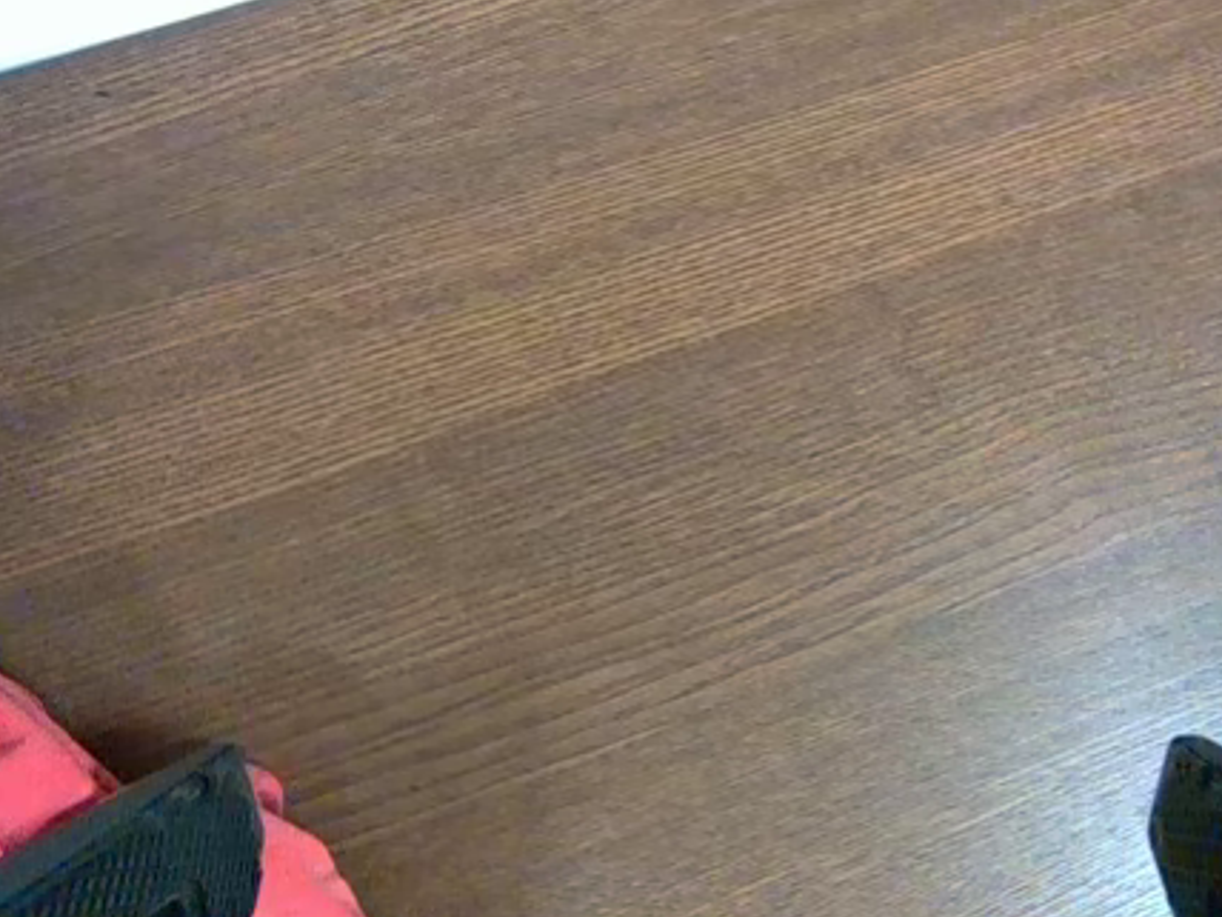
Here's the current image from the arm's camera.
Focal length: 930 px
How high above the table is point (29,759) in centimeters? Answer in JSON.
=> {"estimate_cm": 2.8}
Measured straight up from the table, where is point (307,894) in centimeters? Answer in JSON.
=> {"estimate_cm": 3.3}
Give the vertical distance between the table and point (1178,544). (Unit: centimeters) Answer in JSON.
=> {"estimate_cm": 0.0}
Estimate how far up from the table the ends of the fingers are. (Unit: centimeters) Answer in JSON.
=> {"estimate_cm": 18.2}
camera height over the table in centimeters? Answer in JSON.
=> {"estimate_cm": 28.0}
